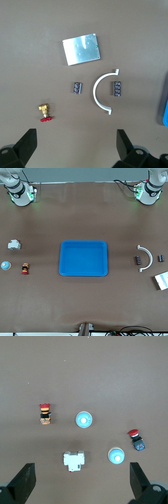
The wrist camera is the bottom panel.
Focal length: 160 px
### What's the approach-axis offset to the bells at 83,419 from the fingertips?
0.428 m.

